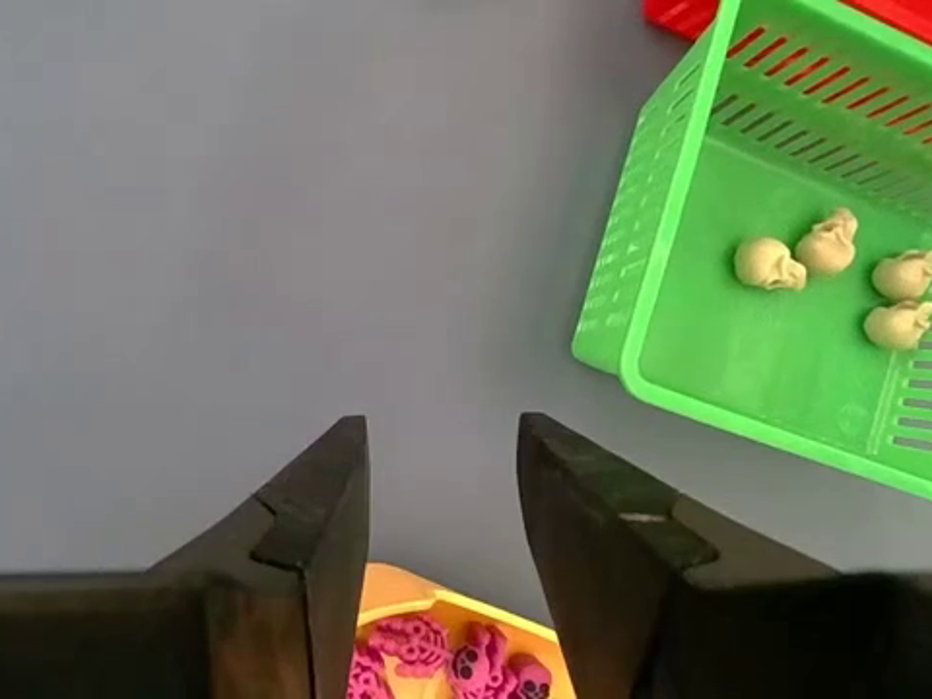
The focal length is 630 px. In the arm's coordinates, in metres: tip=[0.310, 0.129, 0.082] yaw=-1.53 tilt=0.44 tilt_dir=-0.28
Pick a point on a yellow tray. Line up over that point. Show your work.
Yellow tray: pixel (395, 595)
Where the gripper would land: (373, 428)
Gap right in the picture ≈ 0.000 m
Gap up in the picture ≈ -0.038 m
Picture right, in the arm's axes = (cos(yaw), sin(yaw)) = (cos(-1.53), sin(-1.53)) = (0.041, -0.999)
Picture up, in the arm's axes = (-sin(yaw), cos(yaw)) = (0.999, 0.041)
Move = gap right · picture right + gap up · picture up = 0.000 · (0.041, -0.999) + (-0.038) · (0.999, 0.041) = (-0.038, -0.002) m
New position = tip + move = (0.310, 0.129) + (-0.038, -0.002) = (0.272, 0.127) m
Distance to move = √((-0.038)² + (-0.002)²) = 0.038 m
Lined up already (within 0.02 m)? 0.038 ≥ 0.02, so no
